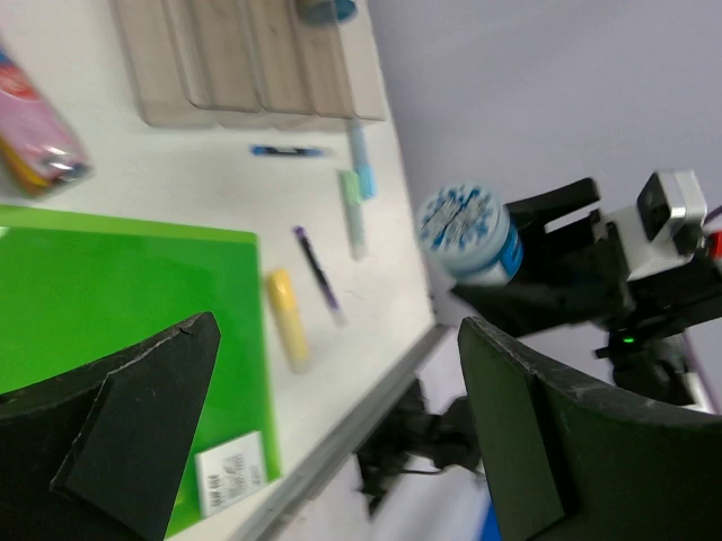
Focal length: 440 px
**Can you estimate how far the folder seen at column 113, row 292 is from the surface at column 65, row 479 in centimeters? Roughly is fine. Return JSON.**
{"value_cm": 29}

**Which object, the surface at column 130, row 87 or the held jar seen at column 468, row 231, has more distance to the camera? Return JSON.**
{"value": "surface at column 130, row 87"}

**Which one is closer to the lens, the surface at column 65, row 479 or the surface at column 172, row 320, in this image? Return JSON.**
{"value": "surface at column 65, row 479"}

**Depth difference? the surface at column 70, row 283 vs. the surface at column 568, row 426. I need it in centimeters. Roughly is fine. Return JSON.**
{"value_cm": 23}

**Depth to the folder seen at column 113, row 292, please. I need it in centimeters. Roughly is fine. Return JSON.**
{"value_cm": 33}

